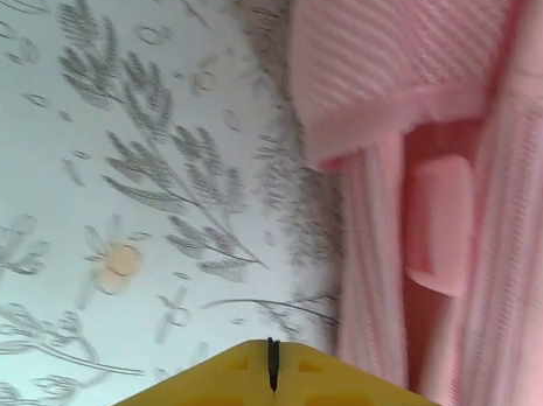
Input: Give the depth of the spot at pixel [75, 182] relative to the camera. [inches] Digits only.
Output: 5.6
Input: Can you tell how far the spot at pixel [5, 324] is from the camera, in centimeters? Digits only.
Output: 13.8
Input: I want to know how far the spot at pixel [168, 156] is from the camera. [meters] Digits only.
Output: 0.155
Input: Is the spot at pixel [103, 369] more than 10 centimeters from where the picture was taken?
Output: yes
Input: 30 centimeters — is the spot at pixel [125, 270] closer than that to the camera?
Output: yes
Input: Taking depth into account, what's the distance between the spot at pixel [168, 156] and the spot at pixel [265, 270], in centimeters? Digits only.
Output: 5.8
